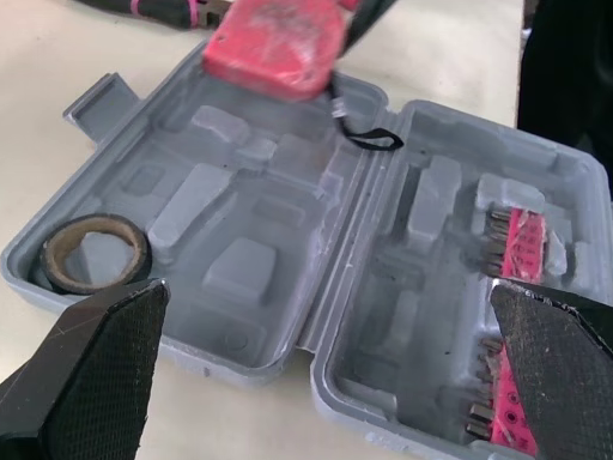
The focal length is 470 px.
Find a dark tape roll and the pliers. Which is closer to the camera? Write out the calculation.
Dark tape roll: at (64, 240), depth ~ 19.9 cm
Pliers: at (186, 4), depth ~ 32.1 cm
Comparison: 19.9 < 32.1
Closer to the camera: dark tape roll
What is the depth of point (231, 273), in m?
0.204
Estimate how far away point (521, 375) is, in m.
0.090
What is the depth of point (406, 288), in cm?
21.2
